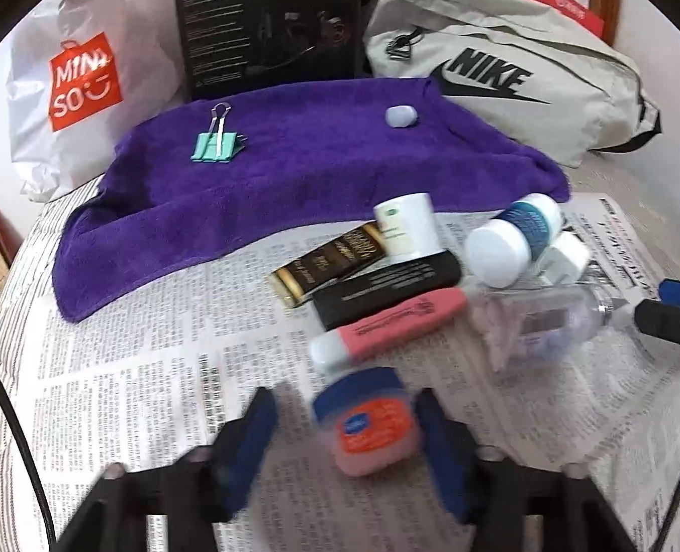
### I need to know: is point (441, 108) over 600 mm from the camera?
No

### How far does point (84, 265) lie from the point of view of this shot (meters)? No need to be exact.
About 0.14 m

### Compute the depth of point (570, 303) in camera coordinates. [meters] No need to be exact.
About 0.11 m

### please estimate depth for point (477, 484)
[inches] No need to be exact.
About 2 in

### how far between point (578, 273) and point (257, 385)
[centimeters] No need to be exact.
About 18 cm

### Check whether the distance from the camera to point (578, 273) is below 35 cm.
Yes

